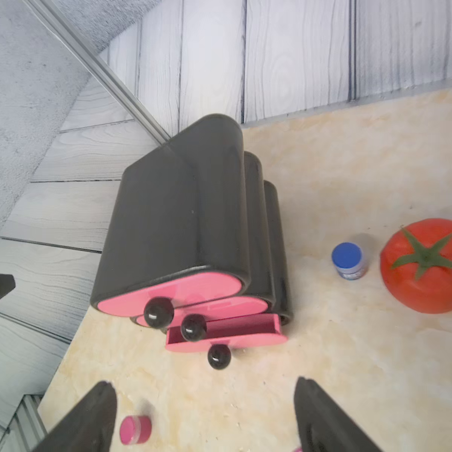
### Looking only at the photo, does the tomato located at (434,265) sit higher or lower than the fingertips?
In the photo, the tomato located at (434,265) appears higher than the fingertips.

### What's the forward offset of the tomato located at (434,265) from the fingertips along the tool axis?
12.0 centimeters along the approach axis.

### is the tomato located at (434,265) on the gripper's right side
yes

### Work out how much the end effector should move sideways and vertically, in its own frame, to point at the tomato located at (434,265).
Move 19.0 centimeters right and 2.5 centimeters down.

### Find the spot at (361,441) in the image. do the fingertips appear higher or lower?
In the image, the fingertips appear higher than the spot at (361,441).

